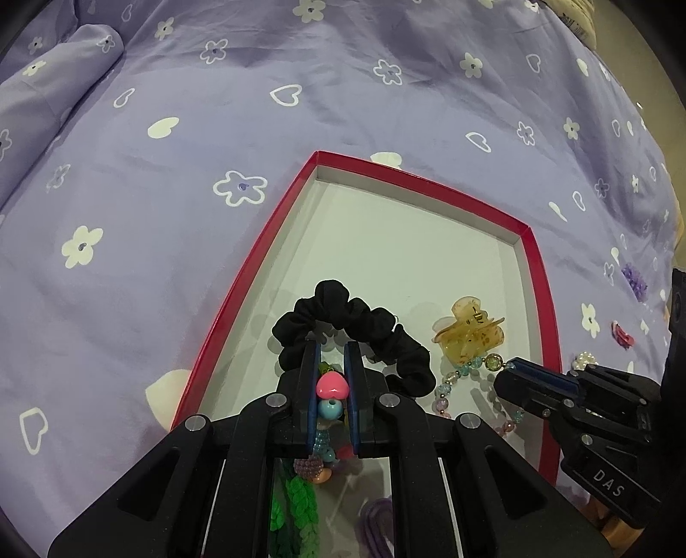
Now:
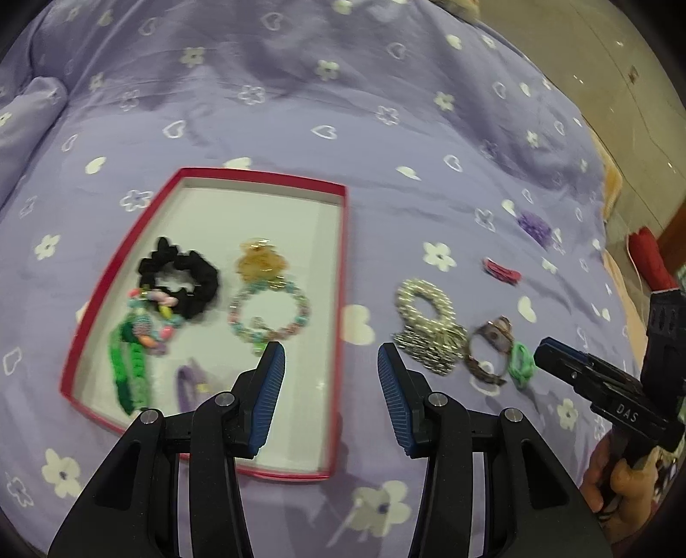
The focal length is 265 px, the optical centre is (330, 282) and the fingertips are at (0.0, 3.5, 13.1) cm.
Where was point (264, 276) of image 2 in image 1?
[481, 355]
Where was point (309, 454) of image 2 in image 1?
out of view
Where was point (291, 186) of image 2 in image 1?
[464, 209]
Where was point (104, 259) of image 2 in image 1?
[190, 290]
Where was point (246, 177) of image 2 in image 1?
[404, 182]
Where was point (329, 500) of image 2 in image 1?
out of view
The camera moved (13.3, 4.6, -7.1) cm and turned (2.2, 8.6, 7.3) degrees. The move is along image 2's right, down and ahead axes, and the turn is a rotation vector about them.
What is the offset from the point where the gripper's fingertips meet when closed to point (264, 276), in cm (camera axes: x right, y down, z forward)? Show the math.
Same point in image 1: (481, 355)
Lens distortion: too large to triangulate
Depth by eye ≈ 22.3 cm
Right of the camera = (x − centre x) × depth ÷ focal length = (264 − 330) × 22.3 ÷ 265 = -5.6 cm
Down from the camera = (y − centre y) × depth ÷ focal length = (276 − 282) × 22.3 ÷ 265 = -0.5 cm
From the fingertips = (right, down, depth) − fingertips = (-5.6, -0.5, 22.3) − (0.0, 3.5, 13.1) = (-5.6, -4.0, 9.2) cm
Would the fingertips close on that exact spot? no
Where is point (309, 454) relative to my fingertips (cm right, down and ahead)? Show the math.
Same point in image 1: out of view, so can't triangulate
Depth by eye ≈ 15.6 cm
Right of the camera ≈ -1.5 cm
Down from the camera ≈ 11.9 cm
From the fingertips = (right, down, depth) − fingertips = (-1.5, 11.9, 15.6) − (0.0, 3.5, 13.1) = (-1.5, 8.4, 2.5) cm
Would the fingertips close on that exact spot? no
